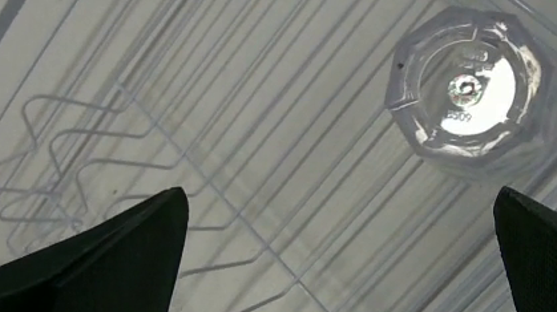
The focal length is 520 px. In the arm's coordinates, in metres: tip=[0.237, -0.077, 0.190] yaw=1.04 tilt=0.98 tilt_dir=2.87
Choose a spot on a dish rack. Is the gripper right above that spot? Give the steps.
Dish rack: pixel (340, 271)
Where the gripper would land: (447, 171)
Error right in the picture ≈ -0.070 m
Error up in the picture ≈ -0.065 m
Picture right, in the arm's axes = (cos(yaw), sin(yaw)) = (cos(1.04), sin(1.04)) = (0.506, 0.862)
Picture up, in the arm's axes = (-sin(yaw), cos(yaw)) = (-0.862, 0.506)
Move = error right × picture right + error up × picture up = -0.070 × (0.506, 0.862) + (-0.065) × (-0.862, 0.506) = (0.021, -0.093) m
New position = tip + move = (0.237, -0.077) + (0.021, -0.093) = (0.258, -0.170) m
Distance to move = √(0.021² + (-0.093)²) = 0.095 m
Lined up (within 0.02 m)? 0.095 ≥ 0.02, so no
